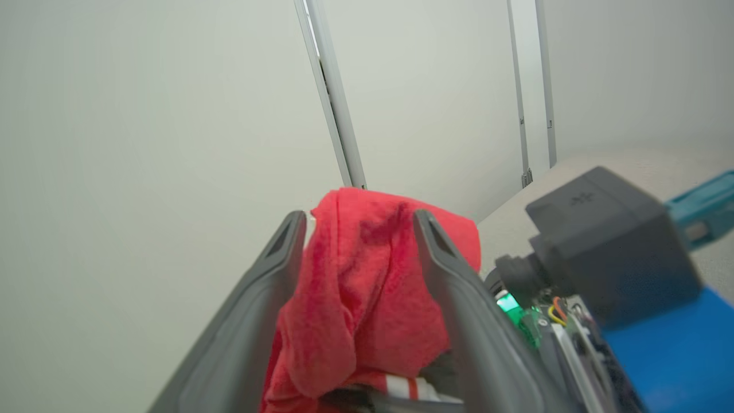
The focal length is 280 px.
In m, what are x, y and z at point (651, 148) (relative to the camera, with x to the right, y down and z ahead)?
(0.943, -0.161, 0.893)

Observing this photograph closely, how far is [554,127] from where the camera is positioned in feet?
3.587

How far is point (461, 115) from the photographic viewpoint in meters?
1.082

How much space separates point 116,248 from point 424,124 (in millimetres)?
854

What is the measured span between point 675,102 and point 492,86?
22.66 inches

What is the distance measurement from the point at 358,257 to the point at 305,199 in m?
0.570

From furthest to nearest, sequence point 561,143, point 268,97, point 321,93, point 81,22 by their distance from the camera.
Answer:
point 561,143, point 321,93, point 268,97, point 81,22

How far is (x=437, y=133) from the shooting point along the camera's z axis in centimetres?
100.5

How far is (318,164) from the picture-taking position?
0.702 meters

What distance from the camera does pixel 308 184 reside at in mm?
689

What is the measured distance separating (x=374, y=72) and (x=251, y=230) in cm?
53.5

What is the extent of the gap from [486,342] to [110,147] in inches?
23.51

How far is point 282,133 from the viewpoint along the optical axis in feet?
2.081

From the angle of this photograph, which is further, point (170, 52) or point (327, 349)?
point (170, 52)

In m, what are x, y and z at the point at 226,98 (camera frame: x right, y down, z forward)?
(-0.279, -0.197, 0.552)

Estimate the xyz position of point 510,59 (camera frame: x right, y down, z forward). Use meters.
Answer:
(0.638, -0.616, 1.236)

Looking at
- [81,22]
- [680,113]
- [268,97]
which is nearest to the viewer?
[81,22]

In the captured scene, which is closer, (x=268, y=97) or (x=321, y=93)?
(x=268, y=97)

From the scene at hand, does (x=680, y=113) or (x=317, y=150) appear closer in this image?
(x=317, y=150)

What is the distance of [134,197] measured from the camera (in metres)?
0.468

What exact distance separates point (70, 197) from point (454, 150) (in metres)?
1.057

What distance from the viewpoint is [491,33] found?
1141mm

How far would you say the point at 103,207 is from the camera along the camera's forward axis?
0.442 m
